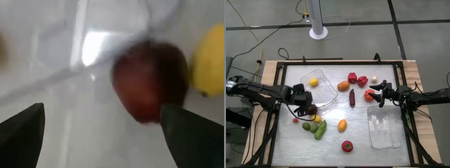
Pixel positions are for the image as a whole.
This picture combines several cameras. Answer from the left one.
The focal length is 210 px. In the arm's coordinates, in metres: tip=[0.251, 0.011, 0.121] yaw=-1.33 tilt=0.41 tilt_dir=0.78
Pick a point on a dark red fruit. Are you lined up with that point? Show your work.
Dark red fruit: at (149, 81)
Spot straight below the gripper: (115, 97)
Error right in the picture: about 0.030 m
Error up in the picture: about 0.015 m
Picture right, in the arm's axes = (cos(yaw), sin(yaw)) = (cos(-1.33), sin(-1.33)) = (0.238, -0.971)
Picture up, in the arm's axes = (-sin(yaw), cos(yaw)) = (0.971, 0.238)
Move = error right * picture right + error up * picture up = 0.030 * (0.238, -0.971) + 0.015 * (0.971, 0.238) = (0.022, -0.026) m
Target = tip + move = (0.251, 0.011) + (0.022, -0.026) = (0.273, -0.015) m
Length of the move = sqrt(0.022^2 + (-0.026)^2) = 0.034 m
Lined up (within 0.02 m)? 0.034 >= 0.02, so no
